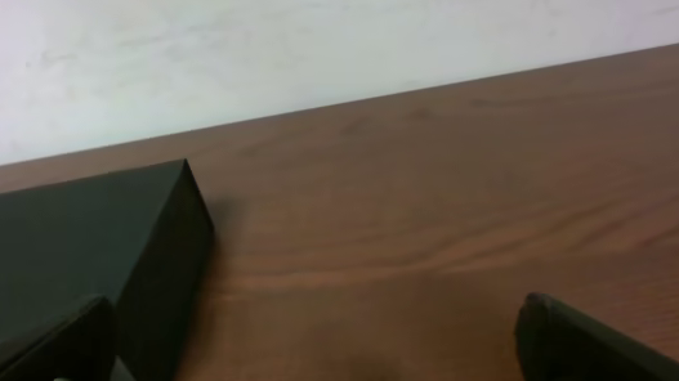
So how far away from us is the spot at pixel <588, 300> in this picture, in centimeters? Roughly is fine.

28 cm.

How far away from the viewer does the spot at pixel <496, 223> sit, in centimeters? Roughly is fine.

Estimated at 35 cm.

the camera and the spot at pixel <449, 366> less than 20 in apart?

yes

